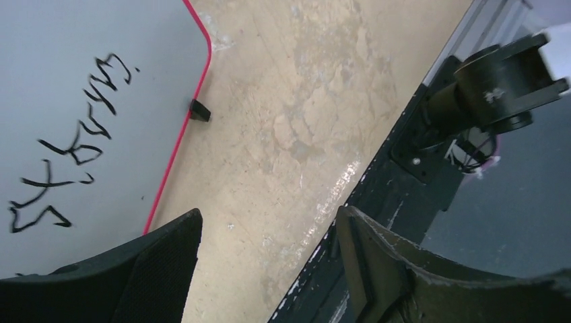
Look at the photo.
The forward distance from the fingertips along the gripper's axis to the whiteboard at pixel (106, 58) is 11 centimeters.
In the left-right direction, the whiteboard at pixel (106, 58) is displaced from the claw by 12 centimeters to the left.
